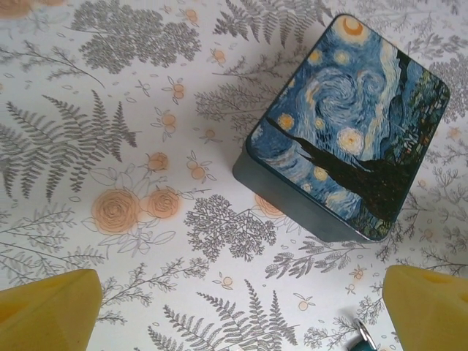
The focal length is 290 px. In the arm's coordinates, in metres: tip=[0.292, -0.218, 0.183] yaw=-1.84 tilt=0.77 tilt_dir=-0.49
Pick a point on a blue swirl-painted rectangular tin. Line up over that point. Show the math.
Blue swirl-painted rectangular tin: pixel (333, 153)
Going straight down, the gripper lands at: (201, 269)
Error right in the picture ≈ 0.093 m
Error up in the picture ≈ 0.085 m
Picture right, in the arm's axes = (cos(yaw), sin(yaw)) = (cos(-1.84), sin(-1.84)) = (-0.266, -0.964)
Picture up, in the arm's axes = (-sin(yaw), cos(yaw)) = (0.964, -0.266)
Move = error right * picture right + error up * picture up = 0.093 * (-0.266, -0.964) + 0.085 * (0.964, -0.266) = (0.057, -0.112) m
New position = tip + move = (0.292, -0.218) + (0.057, -0.112) = (0.349, -0.330) m
Length of the move = sqrt(0.057^2 + (-0.112)^2) = 0.126 m
Lined up to begin with (within 0.02 m)? 0.126 >= 0.02, so no
